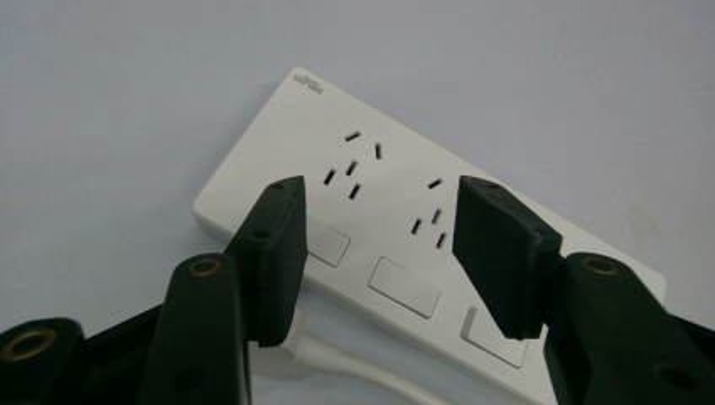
Question: Find the strip and give the pixel.
Answer: (397, 220)

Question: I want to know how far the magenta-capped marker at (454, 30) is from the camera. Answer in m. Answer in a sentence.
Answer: This image doesn't seem to have a magenta-capped marker in it.

